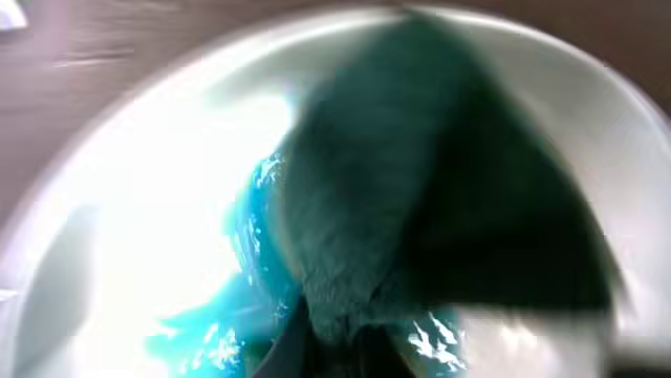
What's the depth to pixel x=308, y=350?
(A) 37 mm (B) 71 mm
B
depth of pixel x=45, y=249
(A) 136 mm (B) 374 mm (C) 82 mm (D) 226 mm
C
Find the depth of pixel x=424, y=114.
(A) 69 mm (B) 48 mm (C) 100 mm
C
What is the depth value of pixel x=106, y=92?
(A) 77 mm (B) 16 mm (C) 35 mm
A
For the log: distance between pixel x=442, y=42 and pixel x=86, y=202?
(A) 51 mm (B) 102 mm
B
Report the depth value at pixel x=86, y=202.
(A) 22 mm (B) 53 mm (C) 34 mm (D) 82 mm
D
